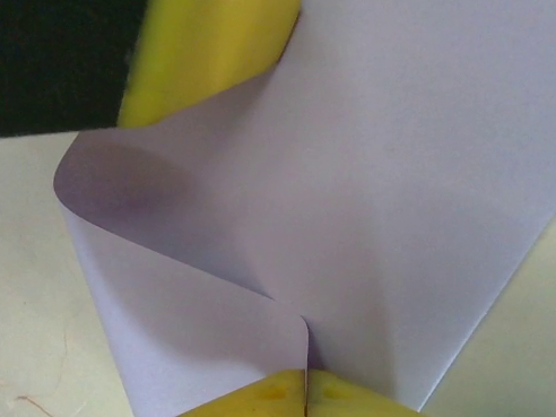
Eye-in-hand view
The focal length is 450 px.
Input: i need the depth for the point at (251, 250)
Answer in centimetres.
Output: About 9.8 centimetres from the camera.
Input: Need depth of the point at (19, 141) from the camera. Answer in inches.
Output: Its depth is about 5.4 inches.
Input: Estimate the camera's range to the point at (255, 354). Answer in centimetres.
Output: Approximately 9.9 centimetres.
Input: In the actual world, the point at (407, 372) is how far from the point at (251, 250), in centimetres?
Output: That's roughly 4.1 centimetres.
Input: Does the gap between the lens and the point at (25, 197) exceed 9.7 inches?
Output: No
